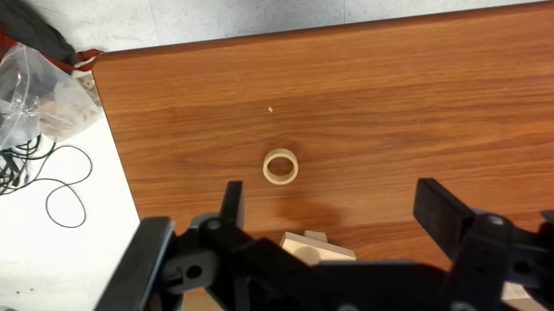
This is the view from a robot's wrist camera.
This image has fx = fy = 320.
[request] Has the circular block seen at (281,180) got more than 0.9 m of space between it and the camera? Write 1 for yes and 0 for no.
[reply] 0
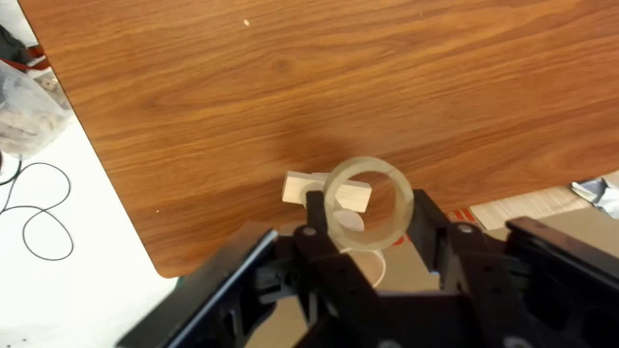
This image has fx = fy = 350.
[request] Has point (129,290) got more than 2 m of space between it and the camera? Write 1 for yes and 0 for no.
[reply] 0
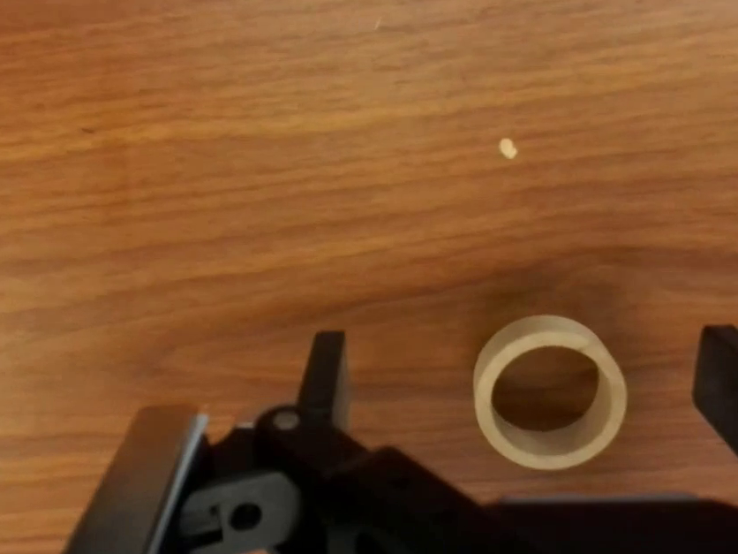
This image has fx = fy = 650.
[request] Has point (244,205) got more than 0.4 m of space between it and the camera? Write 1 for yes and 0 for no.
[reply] 0
